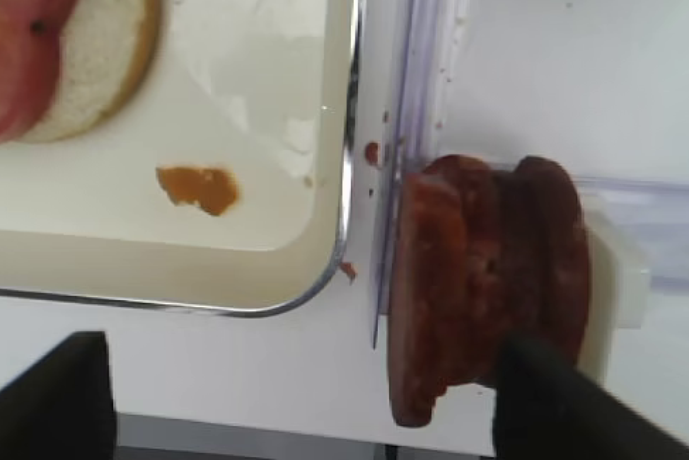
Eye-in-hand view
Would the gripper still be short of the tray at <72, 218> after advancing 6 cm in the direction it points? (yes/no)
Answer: yes
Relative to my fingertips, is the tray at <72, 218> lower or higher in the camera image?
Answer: The tray at <72, 218> is higher in the camera image.
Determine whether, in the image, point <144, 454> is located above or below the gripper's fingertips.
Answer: In the image, point <144, 454> is below the gripper's fingertips.
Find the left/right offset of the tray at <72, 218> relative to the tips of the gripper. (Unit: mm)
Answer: It comes to 75 mm to the left.
